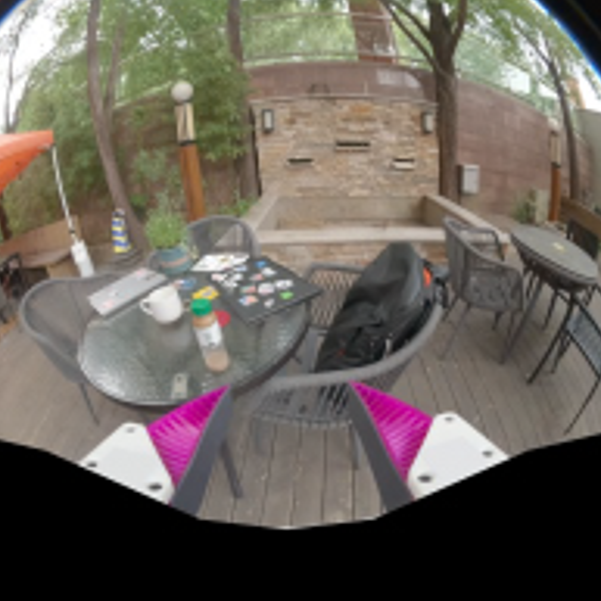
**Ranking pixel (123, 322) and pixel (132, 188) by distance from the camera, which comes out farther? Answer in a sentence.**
Pixel (132, 188) is the farther one.

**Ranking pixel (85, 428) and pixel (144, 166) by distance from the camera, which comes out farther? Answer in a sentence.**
Pixel (144, 166) is the farther one.

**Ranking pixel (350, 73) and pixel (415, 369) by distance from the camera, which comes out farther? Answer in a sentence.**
Pixel (350, 73) is the farther one.

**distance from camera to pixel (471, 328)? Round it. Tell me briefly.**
Approximately 1.7 m.

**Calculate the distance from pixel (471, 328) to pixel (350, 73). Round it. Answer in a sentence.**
That's roughly 3.5 m.

